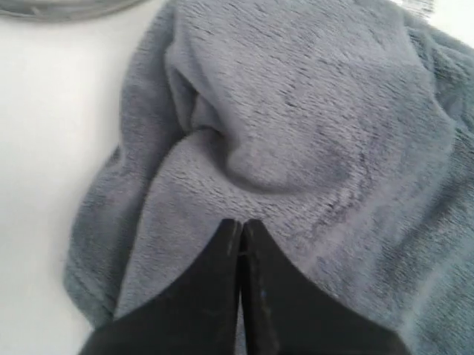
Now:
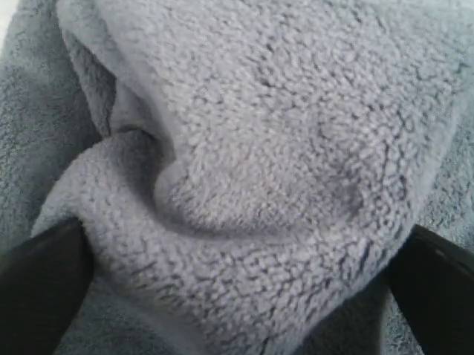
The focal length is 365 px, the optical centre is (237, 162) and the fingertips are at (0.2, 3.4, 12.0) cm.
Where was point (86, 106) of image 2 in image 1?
[175, 112]
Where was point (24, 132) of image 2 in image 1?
[142, 127]
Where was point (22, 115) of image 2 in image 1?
[140, 117]
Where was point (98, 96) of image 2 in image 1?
[184, 106]
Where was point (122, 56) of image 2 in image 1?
[208, 85]
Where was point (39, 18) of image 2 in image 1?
[151, 56]
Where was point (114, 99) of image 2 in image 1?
[194, 107]
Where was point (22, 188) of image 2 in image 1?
[143, 160]
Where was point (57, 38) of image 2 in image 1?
[160, 68]
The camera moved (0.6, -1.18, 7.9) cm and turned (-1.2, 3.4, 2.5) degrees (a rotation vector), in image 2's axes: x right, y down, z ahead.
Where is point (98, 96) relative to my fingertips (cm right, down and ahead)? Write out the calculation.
In image 1: (184, 106)
Lens distortion: small
Without the rotation = (184, 106) rotated by (1.2, -3.4, -2.5) degrees = (159, 100)
Parallax in x = 159 − 98 = 61 px
Pixels from centre = 159 − 237 = -78 px
Depth = (focal length × move right − pixels from centre × move ahead) / parallax = (365 × 0.6 − (-78) × 7.9) / 61 = (219 − (-616.2)) / 61 = 835.2 / 61 = 13.7 cm
Right of the camera = (x − centre x) × depth / focal length = (98 − 237) × 13.7 / 365 = -5.2 cm
Down from the camera = (y − centre y) × depth / focal length = (96 − 162) × 13.7 / 365 = -2.5 cm
Offset = (right, down, depth) − fingertips = (-5.2, -2.5, 13.7) − (0.2, 3.4, 12.0) = (-5.4, -5.9, 1.7) cm
Between the fingers? no
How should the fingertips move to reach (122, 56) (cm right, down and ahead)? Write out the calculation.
In image 1: (208, 85)
Lens distortion: small
Without the rotation = (208, 85) rotated by (1.2, -3.4, -2.5) degrees = (182, 78)
Parallax in x = 182 − 122 = 60 px
Pixels from centre = 182 − 237 = -55 px
Depth = (focal length × move right − pixels from centre × move ahead) / parallax = (365 × 0.6 − (-55) × 7.9) / 60 = (219 − (-434.5)) / 60 = 653.5 / 60 = 10.9 cm
Right of the camera = (x − centre x) × depth / focal length = (122 − 237) × 10.9 / 365 = -3.4 cm
Down from the camera = (y − centre y) × depth / focal length = (56 − 162) × 10.9 / 365 = -3.2 cm
Offset = (right, down, depth) − fingertips = (-3.4, -3.2, 10.9) − (0.2, 3.4, 12.0) = (-3.6, -6.6, -1.1) cm
Between the fingers? no
